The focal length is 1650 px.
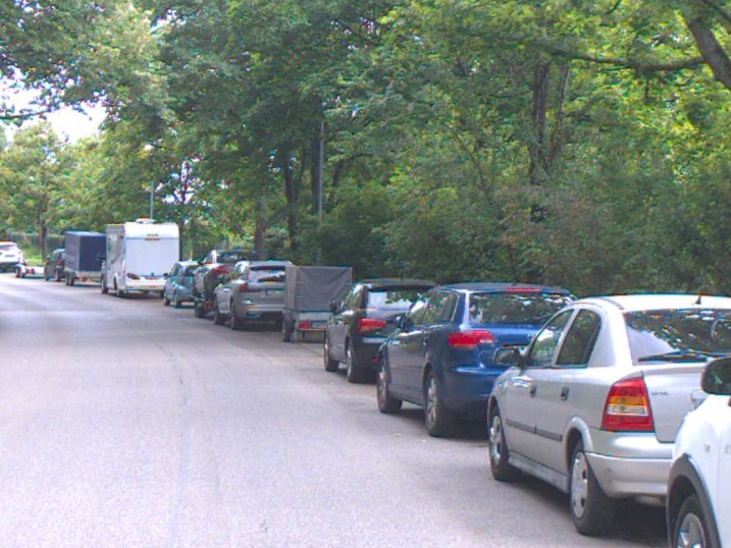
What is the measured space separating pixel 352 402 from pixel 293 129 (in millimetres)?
26208

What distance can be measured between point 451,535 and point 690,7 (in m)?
8.29

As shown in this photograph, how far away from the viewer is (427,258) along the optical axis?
3193 centimetres

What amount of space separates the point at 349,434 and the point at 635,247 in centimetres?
593

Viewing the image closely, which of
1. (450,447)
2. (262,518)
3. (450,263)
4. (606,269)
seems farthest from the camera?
(450,263)

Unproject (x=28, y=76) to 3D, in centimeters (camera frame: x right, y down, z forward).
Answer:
(-846, -471, 4088)

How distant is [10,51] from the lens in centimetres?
3823

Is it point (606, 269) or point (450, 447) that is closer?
point (450, 447)

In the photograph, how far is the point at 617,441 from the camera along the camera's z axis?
9.70 meters

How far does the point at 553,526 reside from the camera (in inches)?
416

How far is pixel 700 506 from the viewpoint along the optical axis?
24.5ft

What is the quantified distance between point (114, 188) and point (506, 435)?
6591 cm

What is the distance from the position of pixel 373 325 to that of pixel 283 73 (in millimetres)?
17514

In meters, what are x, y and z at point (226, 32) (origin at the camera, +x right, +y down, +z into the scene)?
(-3.69, -6.13, 43.69)

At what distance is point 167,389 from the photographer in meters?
21.6

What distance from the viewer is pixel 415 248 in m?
31.8

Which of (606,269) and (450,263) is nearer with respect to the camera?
(606,269)

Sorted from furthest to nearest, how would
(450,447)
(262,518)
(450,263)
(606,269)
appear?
1. (450,263)
2. (606,269)
3. (450,447)
4. (262,518)

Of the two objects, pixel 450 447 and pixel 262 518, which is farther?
pixel 450 447

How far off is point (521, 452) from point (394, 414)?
20.2ft

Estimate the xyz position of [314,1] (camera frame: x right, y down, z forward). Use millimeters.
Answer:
(-1114, -5667, 35834)

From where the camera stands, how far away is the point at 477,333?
617 inches

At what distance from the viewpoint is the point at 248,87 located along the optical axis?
44.7m
